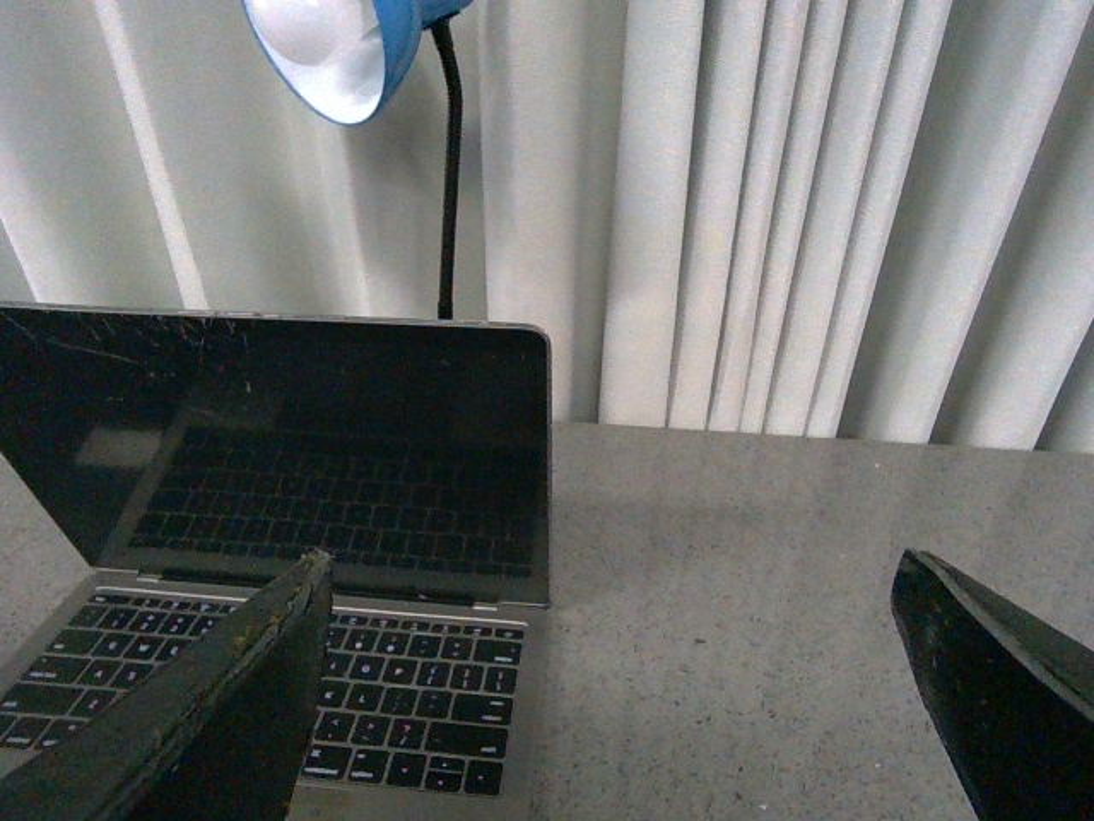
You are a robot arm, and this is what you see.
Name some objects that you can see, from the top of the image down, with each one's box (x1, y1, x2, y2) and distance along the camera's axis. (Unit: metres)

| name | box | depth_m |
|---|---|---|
| white curtain | [0, 0, 1094, 452] | 0.506 |
| blue lamp | [243, 0, 472, 318] | 0.372 |
| silver laptop | [0, 304, 550, 819] | 0.416 |

